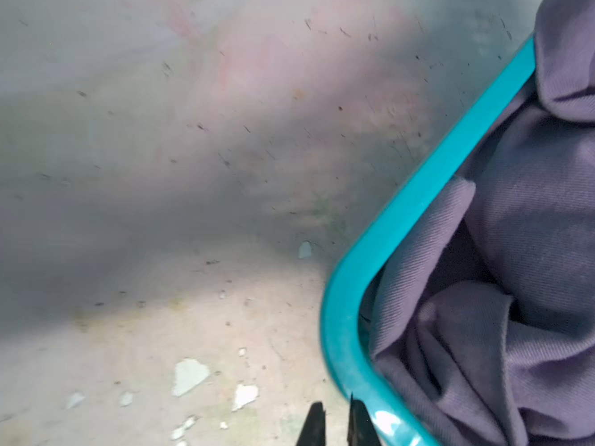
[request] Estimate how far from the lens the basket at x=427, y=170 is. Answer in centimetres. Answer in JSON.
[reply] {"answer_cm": 12.8}
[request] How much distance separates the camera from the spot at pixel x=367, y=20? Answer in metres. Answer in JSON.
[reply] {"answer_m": 0.239}
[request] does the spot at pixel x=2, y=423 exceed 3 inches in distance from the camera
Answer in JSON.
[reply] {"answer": true}
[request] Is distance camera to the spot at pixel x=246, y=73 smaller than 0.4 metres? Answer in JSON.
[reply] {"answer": true}
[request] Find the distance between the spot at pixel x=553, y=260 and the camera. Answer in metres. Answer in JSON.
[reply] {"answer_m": 0.137}
